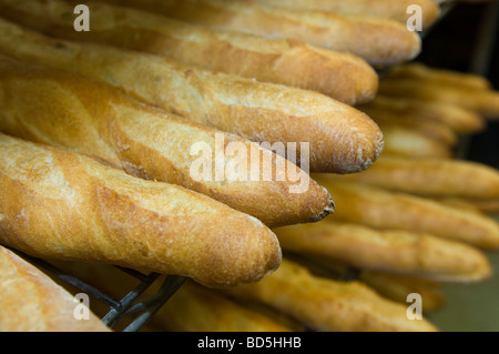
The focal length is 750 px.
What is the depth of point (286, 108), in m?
0.711
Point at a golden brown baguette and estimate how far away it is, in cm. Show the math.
Position in the image: (386, 251)
Opposite edges: (273, 229), (490, 266)
Apparent span = √((490 - 273)² + (266 - 229)²) = 220 px
Actual span ≈ 28.0 cm
Distance = focal length · actual span / apparent span = 750 · 28.0 / 220 = 95.5 cm
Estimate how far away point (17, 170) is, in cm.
67.3
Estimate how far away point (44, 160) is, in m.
0.680
